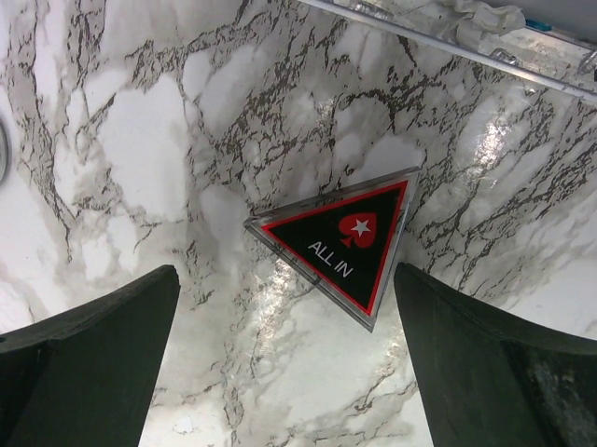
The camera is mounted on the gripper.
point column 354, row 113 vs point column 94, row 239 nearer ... point column 354, row 113
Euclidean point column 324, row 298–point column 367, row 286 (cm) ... 2.1
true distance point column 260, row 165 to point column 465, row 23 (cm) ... 10.2
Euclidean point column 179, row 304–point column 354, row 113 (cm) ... 11.6
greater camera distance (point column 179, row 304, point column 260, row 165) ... point column 179, row 304
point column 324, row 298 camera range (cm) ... 16.1
